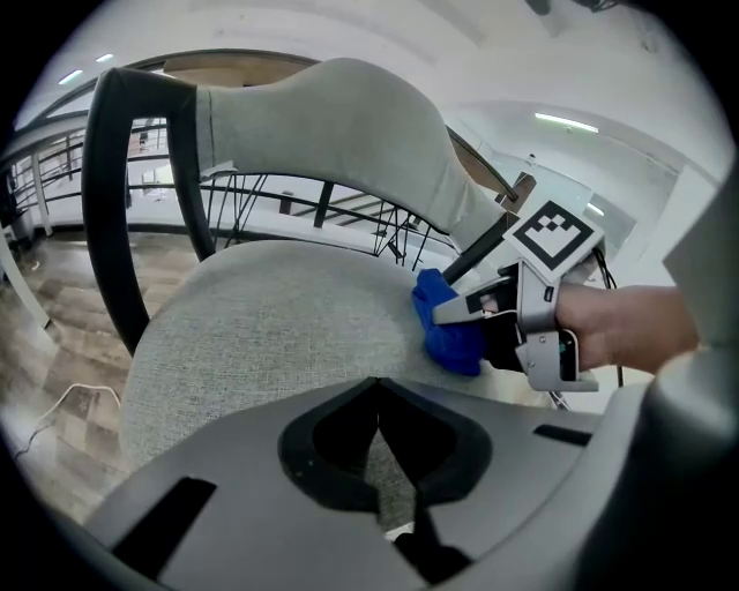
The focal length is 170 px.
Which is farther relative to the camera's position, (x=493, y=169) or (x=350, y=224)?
(x=350, y=224)

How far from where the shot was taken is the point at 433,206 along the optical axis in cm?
33.5

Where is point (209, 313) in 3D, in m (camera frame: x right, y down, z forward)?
(-0.140, 0.017, 0.118)

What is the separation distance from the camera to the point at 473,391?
0.158 m

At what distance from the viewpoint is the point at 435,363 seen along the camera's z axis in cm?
17.1

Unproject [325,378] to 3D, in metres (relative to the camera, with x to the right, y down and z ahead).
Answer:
(-0.035, 0.063, 0.120)

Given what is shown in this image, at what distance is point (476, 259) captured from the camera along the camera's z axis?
1.007ft

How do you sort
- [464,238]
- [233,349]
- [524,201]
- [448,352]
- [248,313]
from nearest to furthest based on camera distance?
[233,349] < [248,313] < [448,352] < [464,238] < [524,201]

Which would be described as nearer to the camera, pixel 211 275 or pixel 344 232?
pixel 211 275

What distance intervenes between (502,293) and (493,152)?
5.014m

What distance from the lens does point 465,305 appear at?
16.6 cm

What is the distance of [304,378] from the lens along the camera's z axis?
0.114m

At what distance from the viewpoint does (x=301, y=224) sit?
1041 millimetres

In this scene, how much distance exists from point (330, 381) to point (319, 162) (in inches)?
13.63

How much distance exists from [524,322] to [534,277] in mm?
36

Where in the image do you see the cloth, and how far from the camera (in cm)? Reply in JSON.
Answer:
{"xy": [445, 330], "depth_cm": 18.5}

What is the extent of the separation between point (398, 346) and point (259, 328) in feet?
0.430

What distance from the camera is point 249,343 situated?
116mm
